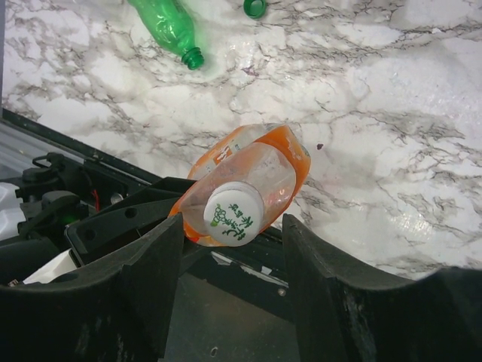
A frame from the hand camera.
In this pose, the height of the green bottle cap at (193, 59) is 3.9 cm.
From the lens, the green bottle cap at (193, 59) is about 41.8 cm away.
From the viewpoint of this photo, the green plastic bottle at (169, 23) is 39.9 cm away.
